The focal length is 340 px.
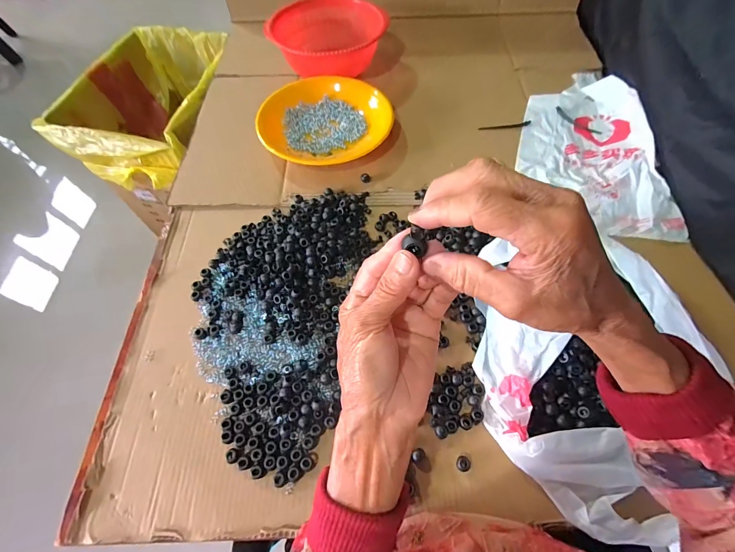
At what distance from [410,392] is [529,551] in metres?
0.23

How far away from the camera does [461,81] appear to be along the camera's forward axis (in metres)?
0.72

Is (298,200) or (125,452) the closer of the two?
(125,452)

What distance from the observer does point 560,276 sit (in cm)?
16.3

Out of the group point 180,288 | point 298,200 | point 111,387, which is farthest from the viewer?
point 298,200

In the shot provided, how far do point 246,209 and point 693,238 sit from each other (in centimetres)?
69.9

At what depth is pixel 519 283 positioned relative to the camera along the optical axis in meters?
0.17

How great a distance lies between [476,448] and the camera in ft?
1.28

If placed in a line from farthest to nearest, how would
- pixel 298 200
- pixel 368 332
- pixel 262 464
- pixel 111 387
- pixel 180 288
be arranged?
1. pixel 298 200
2. pixel 180 288
3. pixel 111 387
4. pixel 262 464
5. pixel 368 332

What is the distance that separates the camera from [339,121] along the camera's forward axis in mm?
654

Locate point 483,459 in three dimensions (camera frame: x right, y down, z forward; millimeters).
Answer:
(130, 206, 383)

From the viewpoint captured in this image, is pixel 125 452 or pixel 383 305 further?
pixel 125 452

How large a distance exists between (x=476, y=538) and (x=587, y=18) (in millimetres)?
1050

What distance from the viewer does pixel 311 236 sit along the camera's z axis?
1.691ft

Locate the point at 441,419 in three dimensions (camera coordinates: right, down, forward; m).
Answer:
(0.087, 0.169, 0.402)

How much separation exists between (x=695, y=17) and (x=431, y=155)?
1.431ft

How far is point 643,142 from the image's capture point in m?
0.59

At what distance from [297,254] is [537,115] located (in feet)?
1.78

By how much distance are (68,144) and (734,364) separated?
127.4cm

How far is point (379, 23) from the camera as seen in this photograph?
2.306 feet

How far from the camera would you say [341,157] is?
0.61 m

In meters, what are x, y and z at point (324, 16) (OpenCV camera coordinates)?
(-0.092, -0.556, 0.732)

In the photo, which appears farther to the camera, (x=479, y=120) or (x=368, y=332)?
(x=479, y=120)
